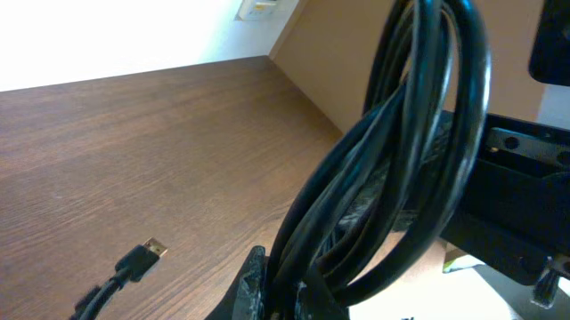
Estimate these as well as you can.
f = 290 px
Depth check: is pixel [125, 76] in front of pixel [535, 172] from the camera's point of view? No
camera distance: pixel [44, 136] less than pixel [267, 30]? Yes
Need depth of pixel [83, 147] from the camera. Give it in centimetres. 44.9
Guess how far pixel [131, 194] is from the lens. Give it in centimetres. 44.5
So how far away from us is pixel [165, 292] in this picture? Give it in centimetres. 38.8
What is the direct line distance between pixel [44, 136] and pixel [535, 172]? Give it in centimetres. 56.1
